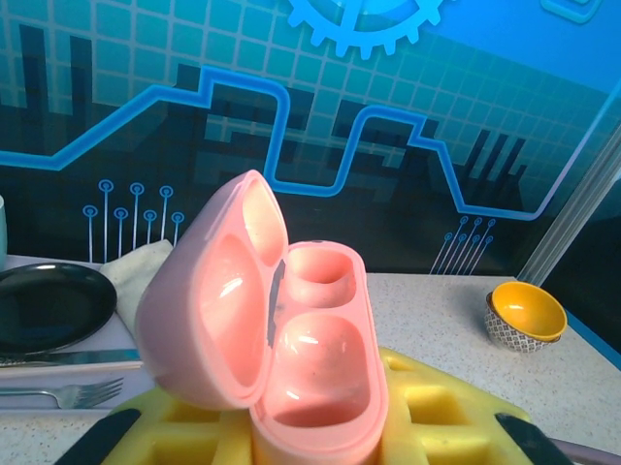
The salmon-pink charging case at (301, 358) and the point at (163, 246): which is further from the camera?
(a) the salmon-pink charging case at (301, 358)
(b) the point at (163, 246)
b

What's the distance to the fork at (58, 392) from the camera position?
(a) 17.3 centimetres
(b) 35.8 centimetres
b

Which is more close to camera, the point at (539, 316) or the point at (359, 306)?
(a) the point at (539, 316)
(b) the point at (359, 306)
b

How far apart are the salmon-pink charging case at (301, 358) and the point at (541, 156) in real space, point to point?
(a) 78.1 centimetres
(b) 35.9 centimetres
a

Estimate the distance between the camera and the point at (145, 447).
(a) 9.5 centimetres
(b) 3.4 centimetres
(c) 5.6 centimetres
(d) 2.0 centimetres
c

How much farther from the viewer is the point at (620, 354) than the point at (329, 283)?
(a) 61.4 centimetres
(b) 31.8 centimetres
a

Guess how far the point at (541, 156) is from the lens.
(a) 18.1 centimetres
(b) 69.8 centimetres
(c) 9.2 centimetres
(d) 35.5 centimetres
b

